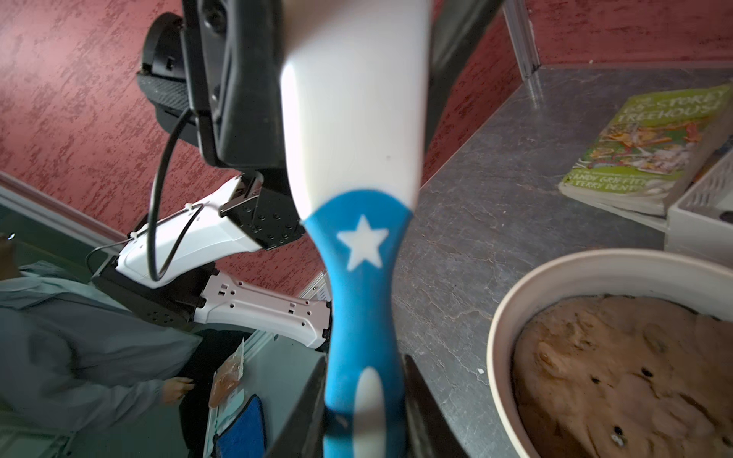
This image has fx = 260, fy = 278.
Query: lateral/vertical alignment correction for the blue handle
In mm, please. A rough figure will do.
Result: left: 2 mm; up: 60 mm
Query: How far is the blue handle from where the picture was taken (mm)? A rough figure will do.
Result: 63 mm
